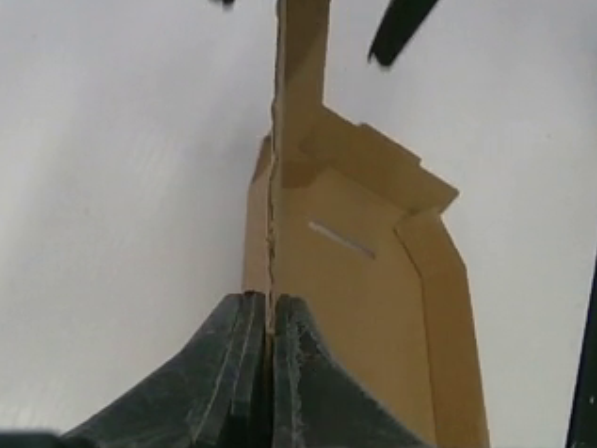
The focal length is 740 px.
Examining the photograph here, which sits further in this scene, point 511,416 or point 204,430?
point 511,416

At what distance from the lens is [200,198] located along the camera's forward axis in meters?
0.423

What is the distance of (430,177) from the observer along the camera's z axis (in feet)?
1.447

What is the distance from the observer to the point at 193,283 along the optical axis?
40.3 centimetres

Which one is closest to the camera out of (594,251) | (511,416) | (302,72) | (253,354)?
(253,354)

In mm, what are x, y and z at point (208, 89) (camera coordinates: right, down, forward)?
(-55, -82, 451)

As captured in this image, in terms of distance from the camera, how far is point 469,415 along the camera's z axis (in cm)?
38.3

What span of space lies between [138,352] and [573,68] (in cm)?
37.5

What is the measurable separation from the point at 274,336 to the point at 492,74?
17.26 inches

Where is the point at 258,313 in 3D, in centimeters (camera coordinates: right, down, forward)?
(-0.7, 1.6, 13.0)

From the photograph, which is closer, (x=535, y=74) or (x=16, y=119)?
(x=16, y=119)

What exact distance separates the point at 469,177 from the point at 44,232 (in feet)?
0.867

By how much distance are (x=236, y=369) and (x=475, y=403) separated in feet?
1.019

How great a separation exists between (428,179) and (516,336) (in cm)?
10.9

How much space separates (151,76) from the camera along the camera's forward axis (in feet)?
1.457

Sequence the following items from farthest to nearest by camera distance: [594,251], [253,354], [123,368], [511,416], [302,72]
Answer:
[594,251] > [511,416] > [123,368] > [302,72] > [253,354]

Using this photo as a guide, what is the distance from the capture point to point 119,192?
41.1 cm

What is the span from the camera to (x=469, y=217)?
1.537ft

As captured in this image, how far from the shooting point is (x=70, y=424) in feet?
1.180

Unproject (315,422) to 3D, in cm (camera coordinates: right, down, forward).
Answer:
(0.2, 2.2, 8.2)

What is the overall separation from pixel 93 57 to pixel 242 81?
0.297 ft

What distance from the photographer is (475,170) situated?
484mm

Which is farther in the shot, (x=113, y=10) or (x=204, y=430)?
(x=113, y=10)
